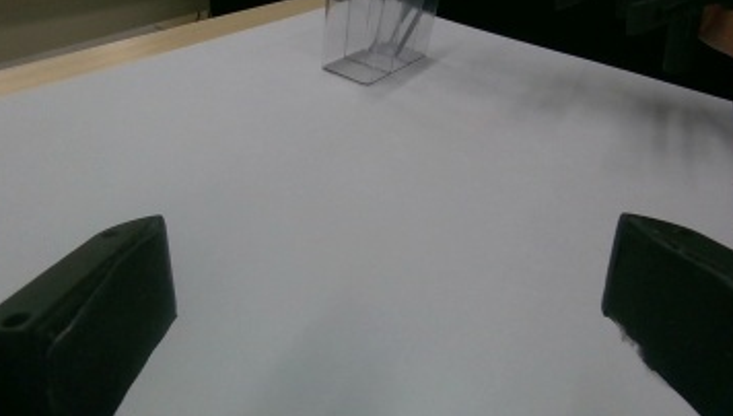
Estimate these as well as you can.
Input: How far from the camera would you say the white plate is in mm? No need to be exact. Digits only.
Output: Not in frame.
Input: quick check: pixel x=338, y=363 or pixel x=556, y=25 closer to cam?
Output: pixel x=338, y=363
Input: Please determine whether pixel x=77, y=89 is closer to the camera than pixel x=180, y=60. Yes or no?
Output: Yes.
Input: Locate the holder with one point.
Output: x=381, y=17
